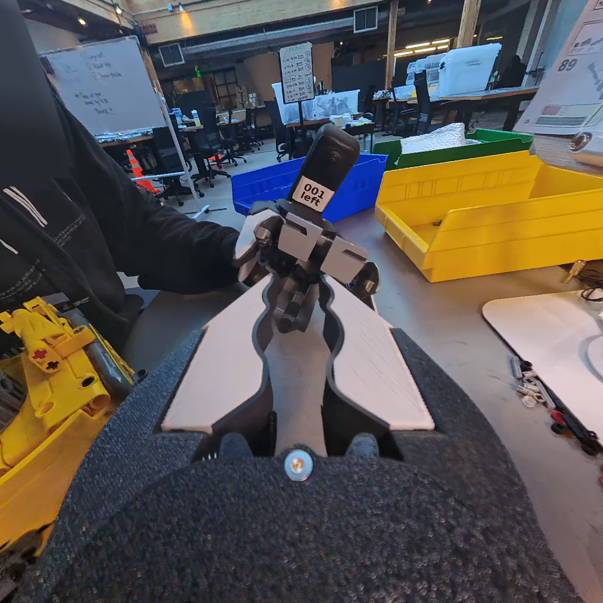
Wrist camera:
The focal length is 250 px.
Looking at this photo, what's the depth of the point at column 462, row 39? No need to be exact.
379 cm.

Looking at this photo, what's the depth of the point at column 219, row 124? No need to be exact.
470 cm.

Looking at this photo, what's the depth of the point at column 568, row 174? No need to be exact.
40 cm.

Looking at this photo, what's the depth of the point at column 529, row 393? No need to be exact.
20 cm.

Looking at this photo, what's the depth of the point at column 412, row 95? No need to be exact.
388 cm.

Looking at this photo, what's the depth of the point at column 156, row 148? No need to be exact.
303 cm.

